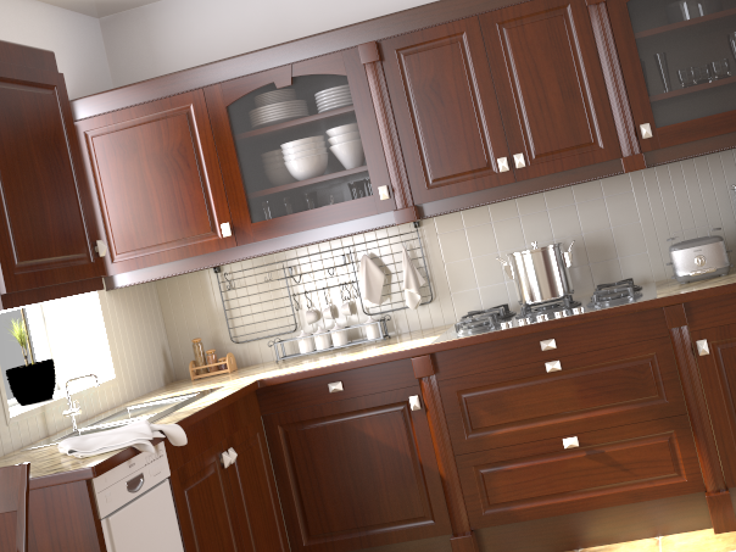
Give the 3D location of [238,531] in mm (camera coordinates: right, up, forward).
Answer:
(-429, -846, 3694)

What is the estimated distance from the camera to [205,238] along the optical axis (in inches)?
166

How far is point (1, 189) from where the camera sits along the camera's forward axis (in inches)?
118

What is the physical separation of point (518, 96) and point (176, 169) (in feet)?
4.47

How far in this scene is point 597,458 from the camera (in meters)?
3.79

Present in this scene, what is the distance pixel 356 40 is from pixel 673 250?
1408 millimetres

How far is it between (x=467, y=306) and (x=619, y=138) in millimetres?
1029

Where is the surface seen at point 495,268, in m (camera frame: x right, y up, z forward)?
(0.52, 0.03, 4.40)

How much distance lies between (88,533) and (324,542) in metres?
1.35

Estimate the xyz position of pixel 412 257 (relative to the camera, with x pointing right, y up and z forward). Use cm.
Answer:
(19, 8, 448)

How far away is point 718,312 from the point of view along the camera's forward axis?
3.64 m

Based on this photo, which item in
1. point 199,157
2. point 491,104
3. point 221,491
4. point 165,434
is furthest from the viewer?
point 199,157

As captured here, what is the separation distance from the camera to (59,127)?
3.33 meters

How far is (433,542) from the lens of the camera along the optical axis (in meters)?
3.99

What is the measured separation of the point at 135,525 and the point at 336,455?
110 cm

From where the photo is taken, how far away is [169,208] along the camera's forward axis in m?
4.23

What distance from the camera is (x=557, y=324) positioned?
3.74 meters

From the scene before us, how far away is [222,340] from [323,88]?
128cm

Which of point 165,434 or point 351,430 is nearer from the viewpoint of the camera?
point 165,434

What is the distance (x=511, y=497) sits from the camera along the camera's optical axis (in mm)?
3878

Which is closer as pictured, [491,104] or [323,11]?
[491,104]

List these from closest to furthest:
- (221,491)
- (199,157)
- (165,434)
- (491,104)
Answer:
(165,434)
(221,491)
(491,104)
(199,157)

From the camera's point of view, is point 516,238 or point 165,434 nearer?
point 165,434
